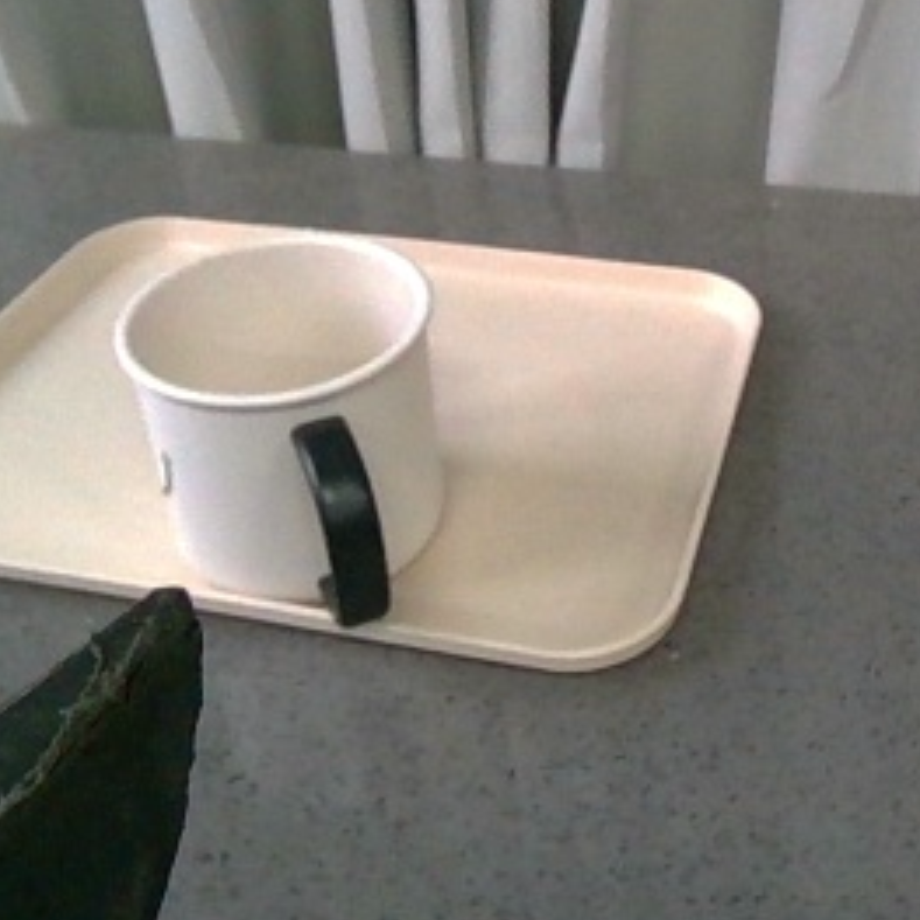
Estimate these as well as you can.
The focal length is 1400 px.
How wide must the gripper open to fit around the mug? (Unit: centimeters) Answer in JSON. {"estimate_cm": 8}
